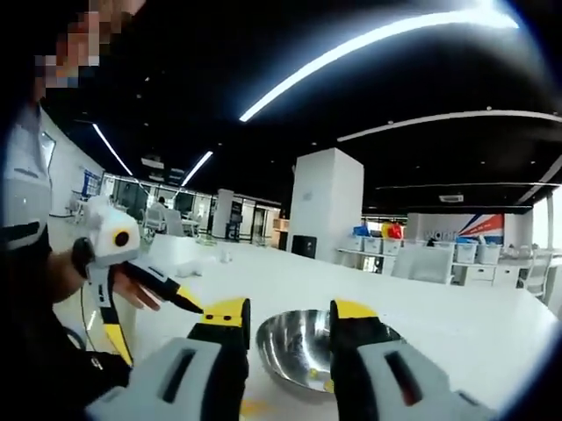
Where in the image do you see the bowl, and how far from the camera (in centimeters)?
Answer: 309,349, 22cm
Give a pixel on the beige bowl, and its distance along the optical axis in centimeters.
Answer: Not in this picture
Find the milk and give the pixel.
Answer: Not in view
